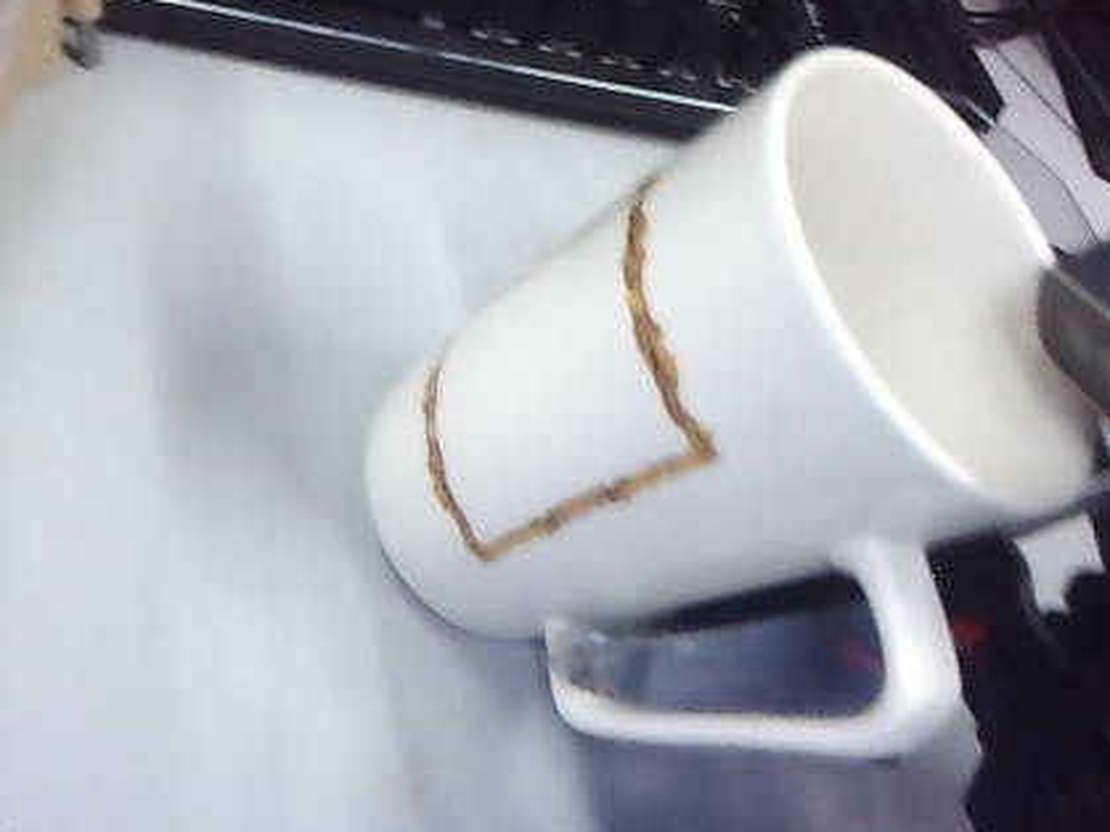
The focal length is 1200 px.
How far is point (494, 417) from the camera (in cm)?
21.7
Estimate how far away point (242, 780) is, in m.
0.226
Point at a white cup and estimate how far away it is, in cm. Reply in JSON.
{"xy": [780, 372], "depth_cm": 16.2}
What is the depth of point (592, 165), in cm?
38.8
